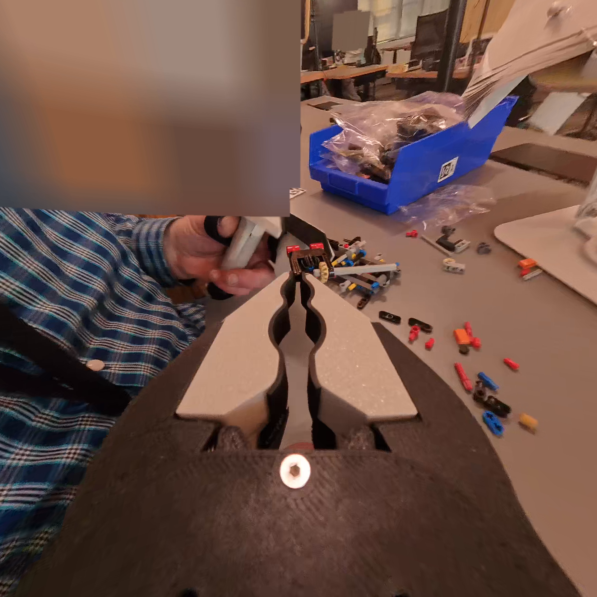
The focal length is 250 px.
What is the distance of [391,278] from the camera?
11.72 inches

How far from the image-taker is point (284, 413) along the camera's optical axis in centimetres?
21.4

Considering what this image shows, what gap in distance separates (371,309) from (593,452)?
0.184m

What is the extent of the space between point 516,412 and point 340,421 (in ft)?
0.646

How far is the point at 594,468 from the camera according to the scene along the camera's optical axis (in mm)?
157

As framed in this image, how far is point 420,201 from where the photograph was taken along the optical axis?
427 millimetres

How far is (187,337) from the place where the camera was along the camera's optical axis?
0.280 metres

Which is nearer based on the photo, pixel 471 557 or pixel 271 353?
pixel 471 557

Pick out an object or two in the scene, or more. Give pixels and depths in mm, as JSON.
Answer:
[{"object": "small lego assembly", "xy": [308, 258], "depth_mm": 159}, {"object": "long grey axle", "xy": [365, 269], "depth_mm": 279}, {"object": "blue bin", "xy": [420, 181], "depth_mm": 403}]

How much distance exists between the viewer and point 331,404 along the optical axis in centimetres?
6.9

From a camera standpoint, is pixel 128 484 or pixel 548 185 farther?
pixel 548 185

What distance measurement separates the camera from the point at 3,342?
13.3cm

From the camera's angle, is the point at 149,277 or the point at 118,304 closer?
the point at 118,304

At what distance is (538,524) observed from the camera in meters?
0.145

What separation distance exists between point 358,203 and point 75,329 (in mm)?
439

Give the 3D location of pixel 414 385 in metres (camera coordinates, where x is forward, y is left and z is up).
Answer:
(0.072, -0.033, -0.025)

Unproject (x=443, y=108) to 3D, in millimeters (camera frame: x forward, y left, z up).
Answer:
(399, -232, 304)

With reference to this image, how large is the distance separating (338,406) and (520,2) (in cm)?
49.8
